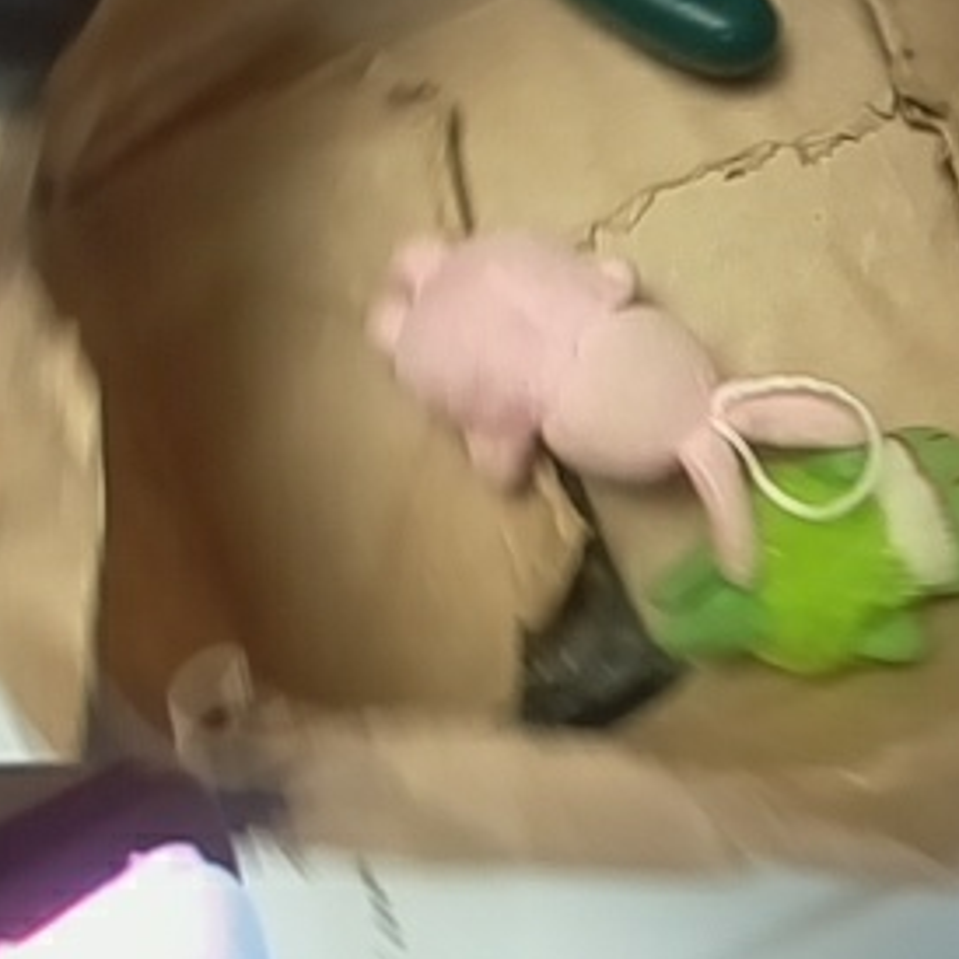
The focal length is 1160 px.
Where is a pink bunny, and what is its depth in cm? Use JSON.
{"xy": [512, 334], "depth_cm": 22.8}
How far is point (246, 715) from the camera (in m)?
0.14
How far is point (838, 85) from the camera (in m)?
0.27
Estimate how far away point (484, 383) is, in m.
0.23
